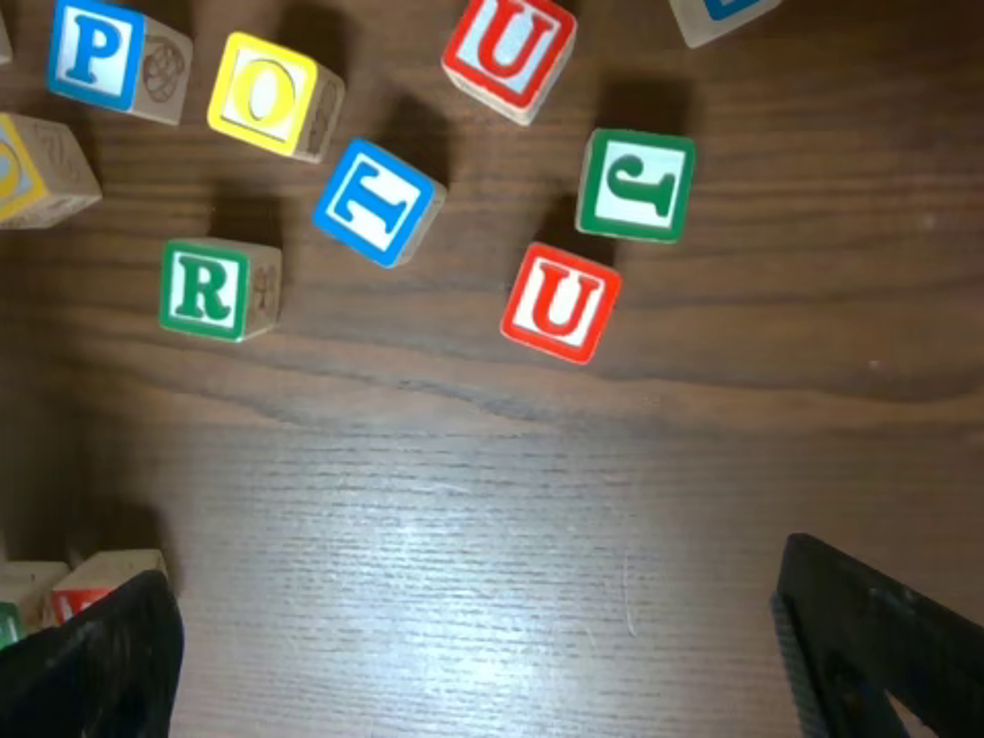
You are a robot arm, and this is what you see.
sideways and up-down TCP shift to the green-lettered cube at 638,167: 5.3 centimetres to the right, then 4.3 centimetres up
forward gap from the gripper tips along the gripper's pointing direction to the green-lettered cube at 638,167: 13.0 centimetres
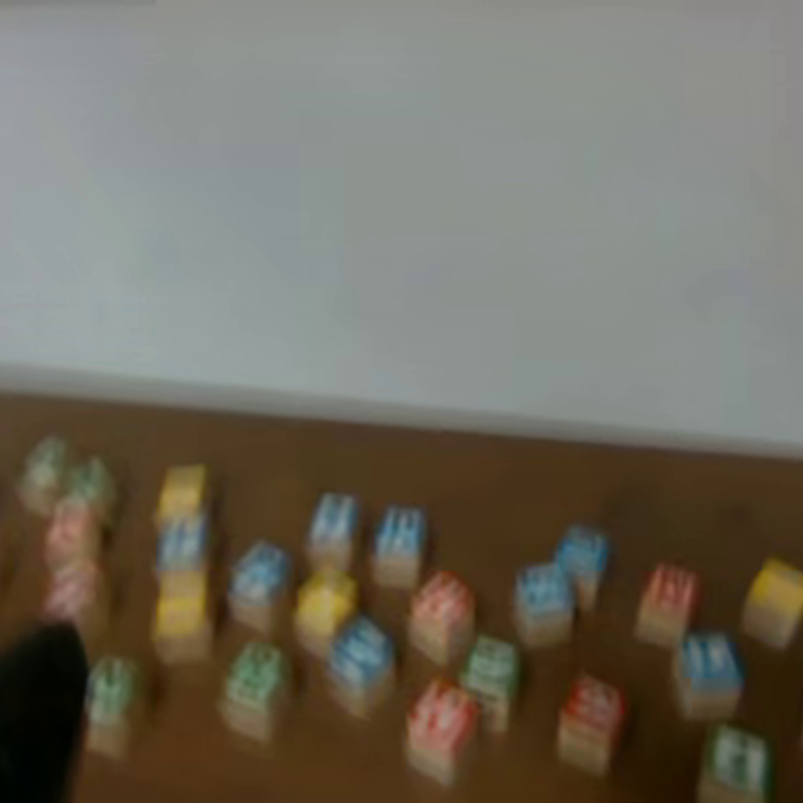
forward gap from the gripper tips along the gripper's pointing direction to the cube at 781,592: 29.7 centimetres
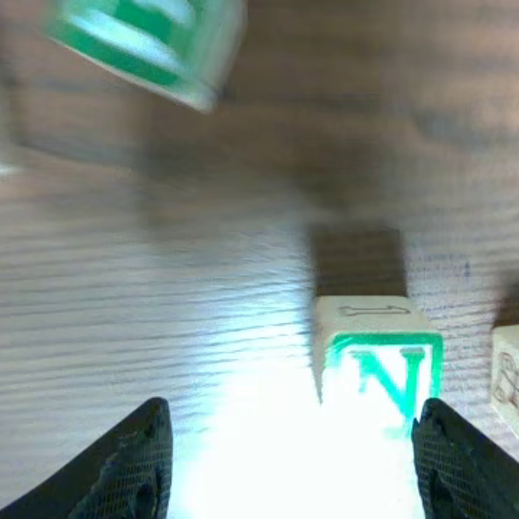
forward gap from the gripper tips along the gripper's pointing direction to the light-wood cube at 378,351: 2.3 centimetres
